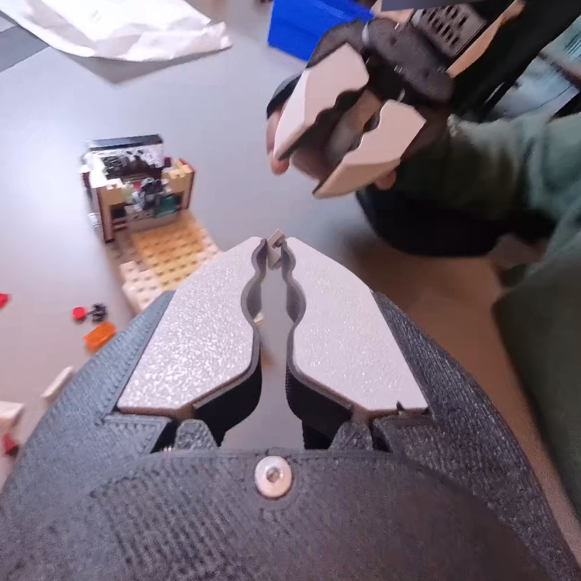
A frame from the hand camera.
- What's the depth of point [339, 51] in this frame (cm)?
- 17.4cm
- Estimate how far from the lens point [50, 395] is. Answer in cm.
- 15.9cm
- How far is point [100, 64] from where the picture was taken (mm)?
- 334mm
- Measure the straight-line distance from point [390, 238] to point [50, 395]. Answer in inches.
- 12.0in
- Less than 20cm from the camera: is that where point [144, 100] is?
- no
